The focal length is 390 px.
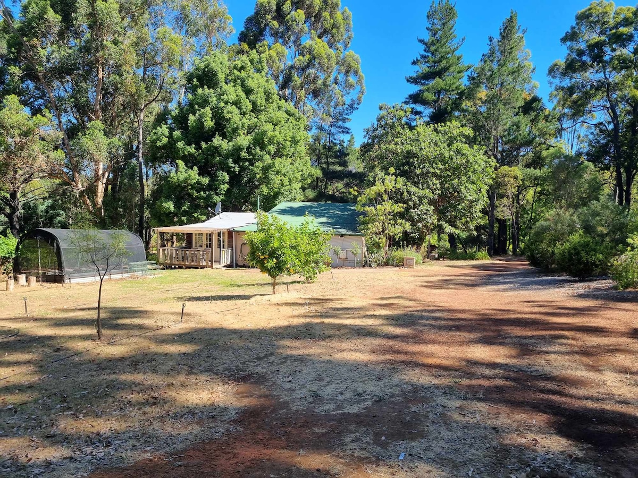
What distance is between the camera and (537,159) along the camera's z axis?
37562mm

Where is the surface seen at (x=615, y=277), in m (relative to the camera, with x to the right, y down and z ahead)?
(8.71, 1.13, 11.38)

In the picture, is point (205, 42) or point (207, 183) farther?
point (205, 42)

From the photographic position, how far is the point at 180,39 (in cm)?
3025

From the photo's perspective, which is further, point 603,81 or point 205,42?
point 205,42

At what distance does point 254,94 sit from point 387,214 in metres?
15.0

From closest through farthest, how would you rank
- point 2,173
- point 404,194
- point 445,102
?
point 2,173 < point 404,194 < point 445,102

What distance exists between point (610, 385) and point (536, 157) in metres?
38.3

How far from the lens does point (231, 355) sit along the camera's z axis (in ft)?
21.3

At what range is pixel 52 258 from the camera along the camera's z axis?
17.7m

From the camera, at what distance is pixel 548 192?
33594 millimetres

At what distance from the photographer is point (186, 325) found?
27.6 feet

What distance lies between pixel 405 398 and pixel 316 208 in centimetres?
2520

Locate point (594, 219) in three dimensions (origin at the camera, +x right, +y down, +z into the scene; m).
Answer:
(11.48, -0.83, 16.19)

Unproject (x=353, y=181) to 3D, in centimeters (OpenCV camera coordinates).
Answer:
(386, -634, 4303)

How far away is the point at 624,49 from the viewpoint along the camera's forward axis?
86.0ft

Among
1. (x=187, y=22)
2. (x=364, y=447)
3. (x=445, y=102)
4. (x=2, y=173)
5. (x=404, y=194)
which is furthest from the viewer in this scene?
(x=445, y=102)

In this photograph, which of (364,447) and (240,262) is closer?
(364,447)

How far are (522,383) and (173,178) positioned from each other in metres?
26.3

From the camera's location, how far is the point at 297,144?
33469 millimetres

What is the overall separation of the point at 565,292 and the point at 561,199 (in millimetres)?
20504

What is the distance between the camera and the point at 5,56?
2572cm

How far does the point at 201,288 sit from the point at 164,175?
22.6m
